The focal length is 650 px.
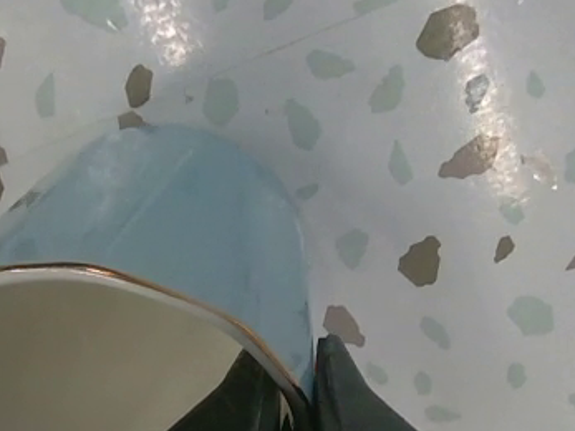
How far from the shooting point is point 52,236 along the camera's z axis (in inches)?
4.36

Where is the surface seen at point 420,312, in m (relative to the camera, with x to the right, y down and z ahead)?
(0.049, 0.036, 0.237)

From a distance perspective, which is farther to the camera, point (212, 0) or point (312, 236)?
point (312, 236)

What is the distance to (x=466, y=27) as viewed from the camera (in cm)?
19.7

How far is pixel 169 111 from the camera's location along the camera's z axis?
21.5 cm

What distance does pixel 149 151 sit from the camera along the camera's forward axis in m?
0.180

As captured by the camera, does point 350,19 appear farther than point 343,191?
No

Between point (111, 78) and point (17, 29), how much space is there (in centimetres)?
3.2

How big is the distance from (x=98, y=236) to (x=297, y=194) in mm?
117

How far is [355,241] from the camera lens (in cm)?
22.8

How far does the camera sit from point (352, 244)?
0.750ft

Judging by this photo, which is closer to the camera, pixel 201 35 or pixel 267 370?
pixel 267 370

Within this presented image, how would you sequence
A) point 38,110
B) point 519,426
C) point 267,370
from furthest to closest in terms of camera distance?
1. point 519,426
2. point 38,110
3. point 267,370

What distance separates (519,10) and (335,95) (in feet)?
0.195

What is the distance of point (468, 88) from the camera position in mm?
204

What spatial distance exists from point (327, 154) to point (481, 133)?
0.050 meters

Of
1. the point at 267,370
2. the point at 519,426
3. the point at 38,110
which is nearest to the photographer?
the point at 267,370

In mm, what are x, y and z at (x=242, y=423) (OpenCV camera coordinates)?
(-6, 29, 89)

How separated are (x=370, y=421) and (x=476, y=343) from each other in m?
0.163

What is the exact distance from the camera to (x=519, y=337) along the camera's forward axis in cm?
23.8

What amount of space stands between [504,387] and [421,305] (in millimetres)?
50

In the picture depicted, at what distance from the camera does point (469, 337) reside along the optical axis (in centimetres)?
23.9

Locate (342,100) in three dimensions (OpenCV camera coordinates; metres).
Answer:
(0.017, -0.036, 0.209)
